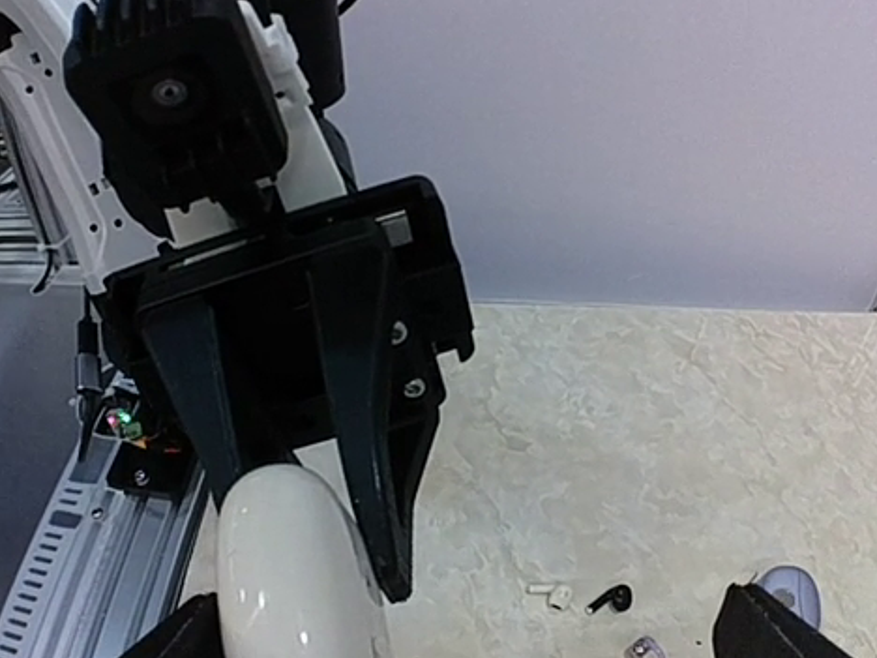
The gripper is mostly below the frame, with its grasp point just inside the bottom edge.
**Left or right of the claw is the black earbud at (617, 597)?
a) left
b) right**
b)

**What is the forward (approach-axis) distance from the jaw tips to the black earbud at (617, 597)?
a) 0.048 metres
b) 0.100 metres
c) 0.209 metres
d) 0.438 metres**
c)

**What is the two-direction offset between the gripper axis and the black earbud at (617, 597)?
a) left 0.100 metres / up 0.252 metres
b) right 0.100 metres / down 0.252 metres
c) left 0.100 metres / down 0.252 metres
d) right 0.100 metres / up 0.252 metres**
b)

